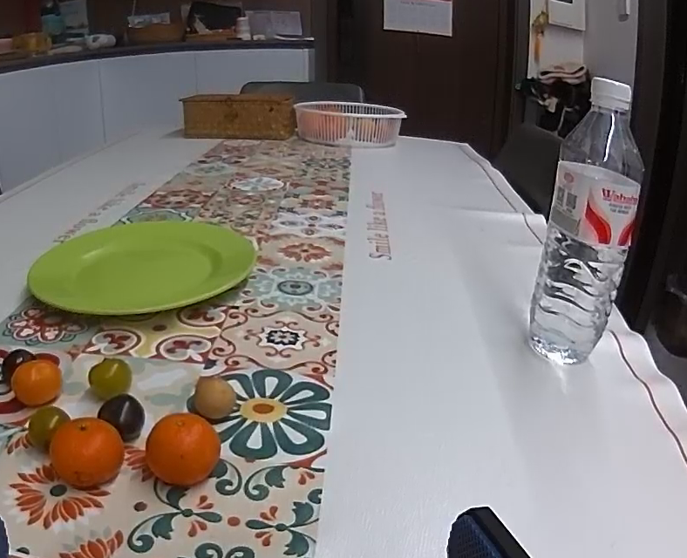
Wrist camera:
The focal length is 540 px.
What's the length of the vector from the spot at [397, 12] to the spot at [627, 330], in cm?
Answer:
230.1 centimeters
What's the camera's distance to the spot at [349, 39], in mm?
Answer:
2421 millimeters
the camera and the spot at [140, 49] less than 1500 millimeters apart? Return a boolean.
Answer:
false
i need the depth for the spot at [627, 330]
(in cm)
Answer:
47.2 centimeters
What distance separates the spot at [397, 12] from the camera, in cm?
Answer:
236.0 centimeters
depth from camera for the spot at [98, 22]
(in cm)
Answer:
217.5 centimeters
